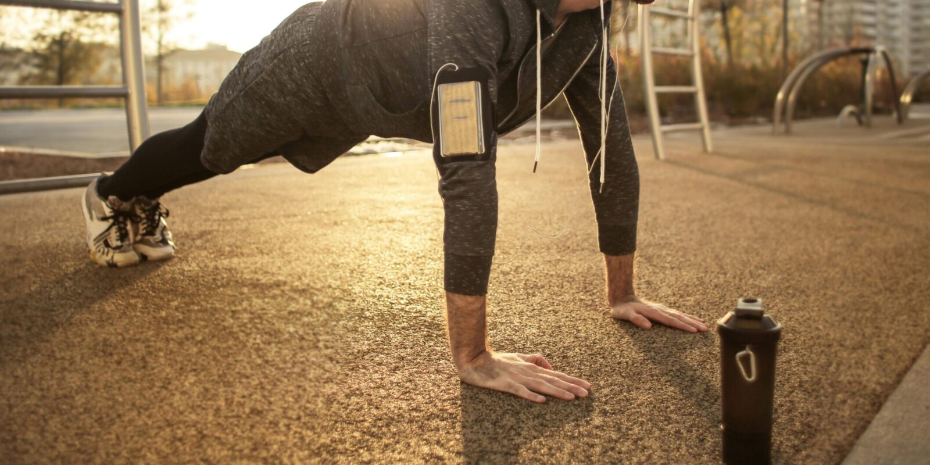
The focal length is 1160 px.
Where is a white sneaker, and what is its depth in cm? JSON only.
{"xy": [109, 229], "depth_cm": 258.7}
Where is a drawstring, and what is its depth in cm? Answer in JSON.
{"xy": [539, 89], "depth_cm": 193.3}
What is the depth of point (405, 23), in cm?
193.2
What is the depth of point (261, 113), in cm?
214.9
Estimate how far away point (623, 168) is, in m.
2.209
